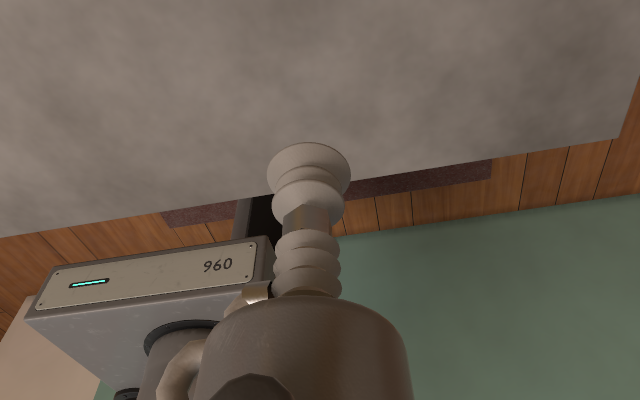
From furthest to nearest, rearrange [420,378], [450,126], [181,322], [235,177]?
[420,378] → [181,322] → [235,177] → [450,126]

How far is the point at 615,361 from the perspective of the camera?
44.57 inches

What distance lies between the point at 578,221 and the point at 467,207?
1.231 feet

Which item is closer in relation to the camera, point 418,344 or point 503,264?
point 418,344

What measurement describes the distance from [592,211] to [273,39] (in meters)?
1.545

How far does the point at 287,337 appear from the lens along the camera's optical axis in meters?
0.066

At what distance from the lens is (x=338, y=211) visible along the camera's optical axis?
0.114 m

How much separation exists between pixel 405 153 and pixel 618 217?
140.9 centimetres

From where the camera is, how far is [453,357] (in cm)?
122.8

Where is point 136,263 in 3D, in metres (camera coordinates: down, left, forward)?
(0.077, 0.223, 0.509)

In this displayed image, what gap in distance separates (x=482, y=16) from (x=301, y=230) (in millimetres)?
307

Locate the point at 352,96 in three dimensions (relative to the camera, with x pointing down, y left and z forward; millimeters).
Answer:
(-93, -29, 377)

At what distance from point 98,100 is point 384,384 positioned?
0.395 m

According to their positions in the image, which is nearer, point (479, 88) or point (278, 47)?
point (278, 47)

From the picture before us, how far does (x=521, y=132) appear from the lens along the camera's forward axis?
405 mm

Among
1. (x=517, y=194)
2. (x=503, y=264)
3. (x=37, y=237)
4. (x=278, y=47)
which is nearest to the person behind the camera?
(x=278, y=47)

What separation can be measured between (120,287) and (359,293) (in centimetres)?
105.6

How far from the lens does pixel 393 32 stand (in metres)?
0.338

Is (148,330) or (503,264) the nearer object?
(148,330)

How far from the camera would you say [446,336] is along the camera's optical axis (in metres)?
1.278

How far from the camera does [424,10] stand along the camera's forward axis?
326 mm

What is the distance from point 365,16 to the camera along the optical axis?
329 millimetres

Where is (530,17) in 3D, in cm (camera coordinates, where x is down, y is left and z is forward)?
(-14.4, -16.6, 33.1)
